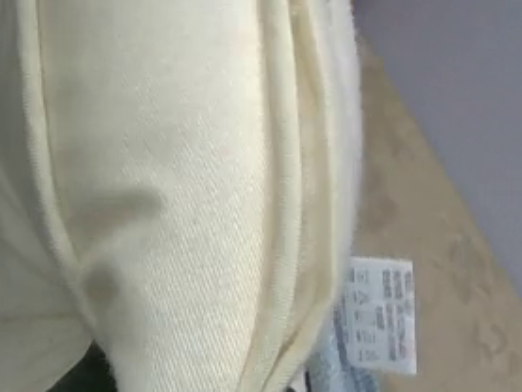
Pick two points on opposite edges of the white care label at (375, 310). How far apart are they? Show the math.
Actual span ≈ 8.5 cm
Endpoints: (374, 258), (377, 369)
Span in pixels = √((377 - 374)² + (369 - 258)²) = 111 px
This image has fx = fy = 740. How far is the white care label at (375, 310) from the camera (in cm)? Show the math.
Distance = focal length × actual span / span in pixels = 740 × 8.5 / 111 = 56.7 cm
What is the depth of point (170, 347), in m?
0.089
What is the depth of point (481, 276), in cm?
68.3
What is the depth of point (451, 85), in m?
0.697
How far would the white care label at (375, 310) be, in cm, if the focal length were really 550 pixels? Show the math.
Distance = focal length × actual span / span in pixels = 550 × 8.5 / 111 = 42.1 cm
